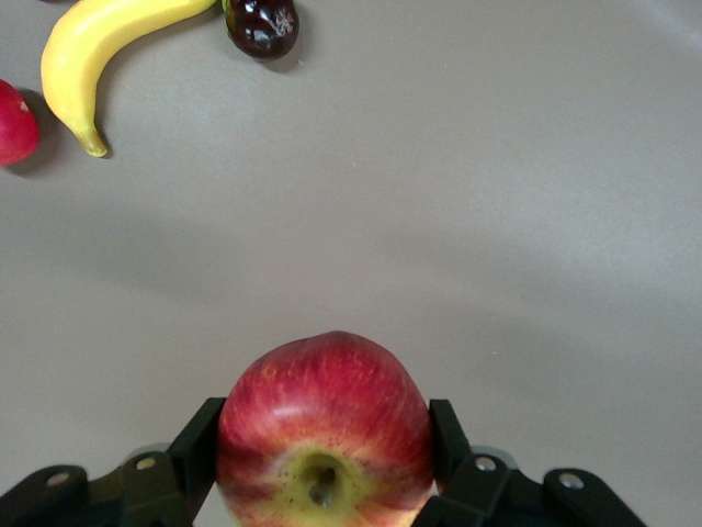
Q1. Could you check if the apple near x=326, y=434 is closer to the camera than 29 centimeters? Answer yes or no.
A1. Yes

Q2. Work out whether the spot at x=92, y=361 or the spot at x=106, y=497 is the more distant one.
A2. The spot at x=92, y=361

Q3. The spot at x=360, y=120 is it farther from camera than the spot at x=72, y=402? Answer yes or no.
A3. No

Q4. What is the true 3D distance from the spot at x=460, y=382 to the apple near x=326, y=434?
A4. 35.5 centimeters

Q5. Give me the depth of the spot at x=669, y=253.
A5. 42.3 centimeters

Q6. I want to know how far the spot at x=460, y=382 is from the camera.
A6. 44.9 centimeters

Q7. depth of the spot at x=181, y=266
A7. 42.3 centimeters

